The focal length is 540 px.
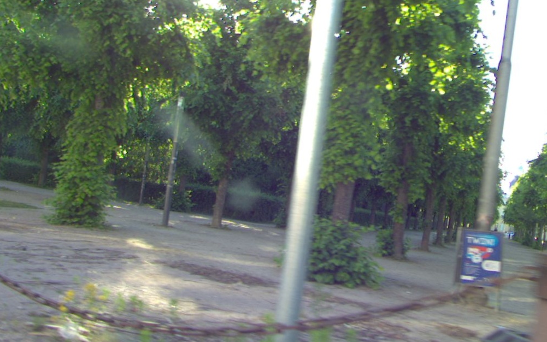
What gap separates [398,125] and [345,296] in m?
10.9

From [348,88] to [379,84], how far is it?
583 millimetres

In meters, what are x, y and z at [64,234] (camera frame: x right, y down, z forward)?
(-4.20, 1.25, 11.14)

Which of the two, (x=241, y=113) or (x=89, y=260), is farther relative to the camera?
(x=241, y=113)

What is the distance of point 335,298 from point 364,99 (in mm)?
3764

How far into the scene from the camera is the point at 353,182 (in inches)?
385

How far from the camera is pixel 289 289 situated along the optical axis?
7961mm

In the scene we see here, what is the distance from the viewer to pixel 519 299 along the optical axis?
10.5 metres

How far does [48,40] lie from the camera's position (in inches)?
569

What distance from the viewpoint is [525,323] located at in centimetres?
790

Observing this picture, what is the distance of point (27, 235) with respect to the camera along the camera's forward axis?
32.3 ft

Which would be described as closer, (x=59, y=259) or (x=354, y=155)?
(x=59, y=259)

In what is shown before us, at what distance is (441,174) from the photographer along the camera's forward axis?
22.3m

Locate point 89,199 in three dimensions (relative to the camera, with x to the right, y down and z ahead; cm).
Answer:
(-440, 67, 1324)

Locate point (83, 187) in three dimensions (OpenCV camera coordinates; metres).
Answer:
(-4.39, 0.38, 12.82)

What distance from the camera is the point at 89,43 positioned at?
42.1 feet

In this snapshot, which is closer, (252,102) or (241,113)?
(252,102)

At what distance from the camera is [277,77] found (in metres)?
12.0

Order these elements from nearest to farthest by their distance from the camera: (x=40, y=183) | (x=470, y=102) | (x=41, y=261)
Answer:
(x=41, y=261) < (x=470, y=102) < (x=40, y=183)

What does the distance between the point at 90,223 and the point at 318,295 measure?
286 inches

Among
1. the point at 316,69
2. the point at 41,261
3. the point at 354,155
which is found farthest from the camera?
the point at 354,155

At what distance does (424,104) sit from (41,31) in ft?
31.8

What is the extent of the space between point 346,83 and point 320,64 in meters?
6.56
